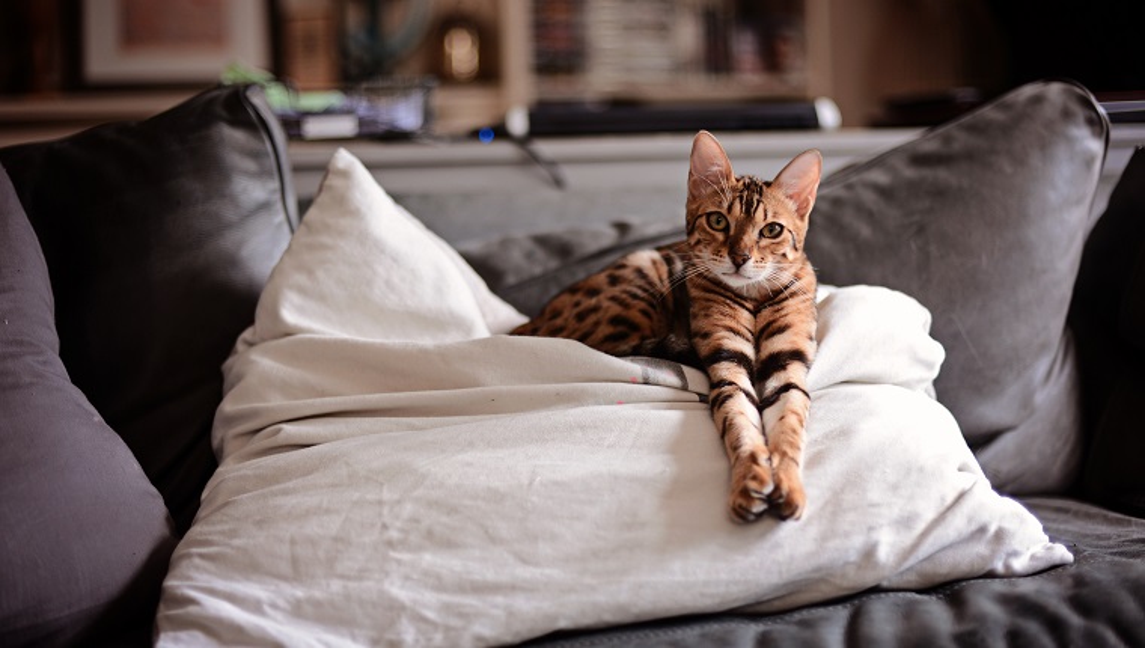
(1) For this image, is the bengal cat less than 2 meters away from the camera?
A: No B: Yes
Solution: B: Yes
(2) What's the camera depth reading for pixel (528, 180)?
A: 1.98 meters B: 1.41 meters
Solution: B: 1.41 meters
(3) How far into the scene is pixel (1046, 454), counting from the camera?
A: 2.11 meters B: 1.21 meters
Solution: B: 1.21 meters
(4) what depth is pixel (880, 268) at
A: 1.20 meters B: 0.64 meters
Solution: A: 1.20 meters
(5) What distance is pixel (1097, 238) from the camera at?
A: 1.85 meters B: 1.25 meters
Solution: B: 1.25 meters
